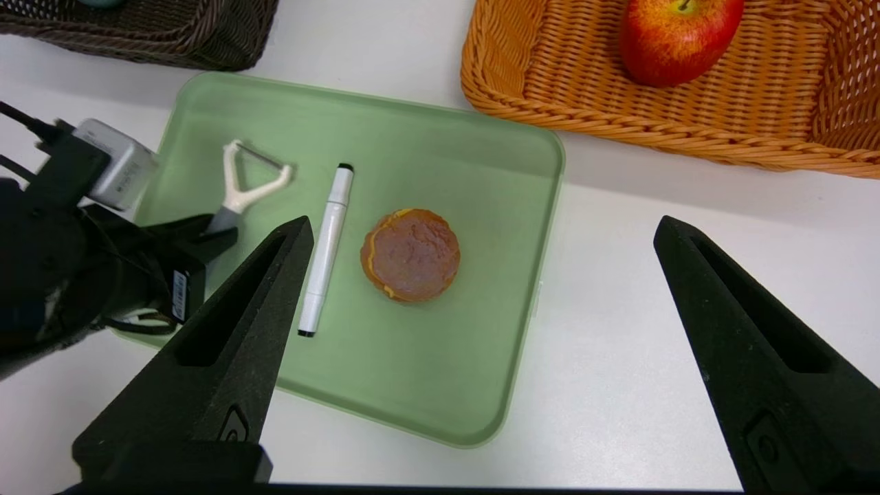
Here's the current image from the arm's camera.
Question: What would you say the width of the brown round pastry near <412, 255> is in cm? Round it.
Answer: 7

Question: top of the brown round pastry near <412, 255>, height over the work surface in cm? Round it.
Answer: 6

